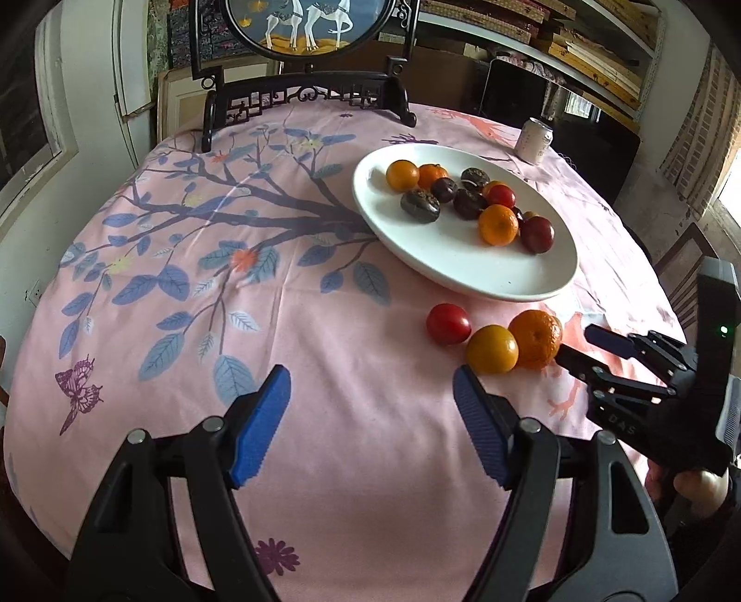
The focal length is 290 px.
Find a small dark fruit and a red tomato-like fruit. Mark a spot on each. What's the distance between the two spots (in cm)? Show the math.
Small dark fruit: pixel (417, 201), depth ≈ 25.5 cm
Red tomato-like fruit: pixel (448, 327), depth ≈ 18.8 cm
Difference in the image plane ≈ 10.9 cm
Depth difference = 25.5 - 18.8 = 6.7 cm
Total distance = sqrt(difference in the image plane^2 + depth difference^2) = sqrt(10.9^2 + 6.7^2) = 12.8 cm
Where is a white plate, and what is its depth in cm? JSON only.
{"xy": [448, 251], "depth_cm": 25.3}
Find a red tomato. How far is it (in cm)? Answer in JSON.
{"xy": [498, 195], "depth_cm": 26.3}
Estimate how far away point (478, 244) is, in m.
0.27
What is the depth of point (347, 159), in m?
0.34
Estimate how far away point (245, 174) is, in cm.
31.2
